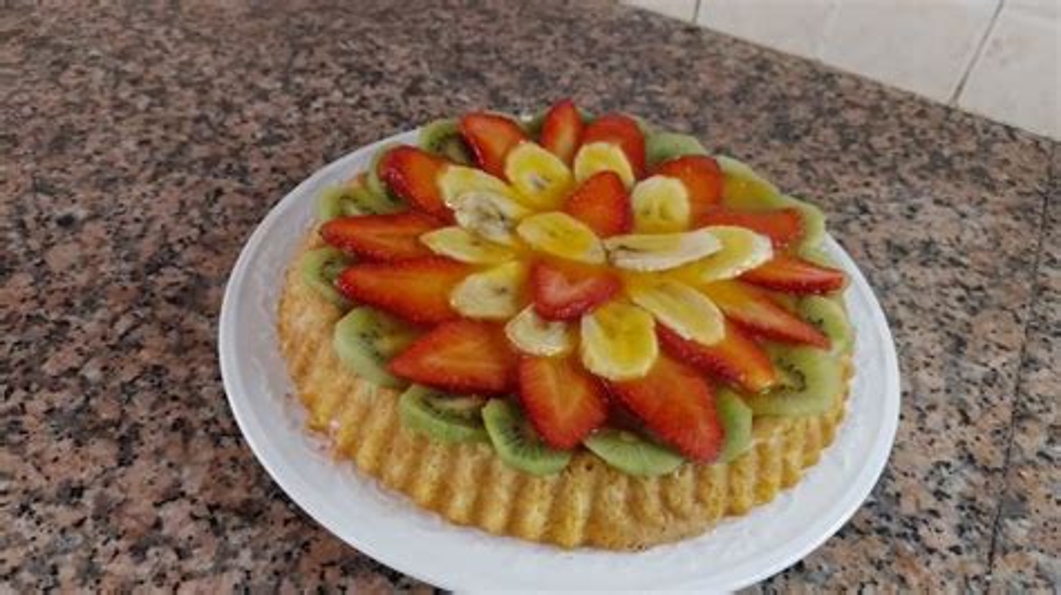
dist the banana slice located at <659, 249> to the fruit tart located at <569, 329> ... 6.6 cm
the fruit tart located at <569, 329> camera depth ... 71.5 cm
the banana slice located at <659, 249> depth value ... 74.8 cm
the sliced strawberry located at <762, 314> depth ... 74.1 cm
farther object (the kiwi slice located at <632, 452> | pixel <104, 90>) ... pixel <104, 90>
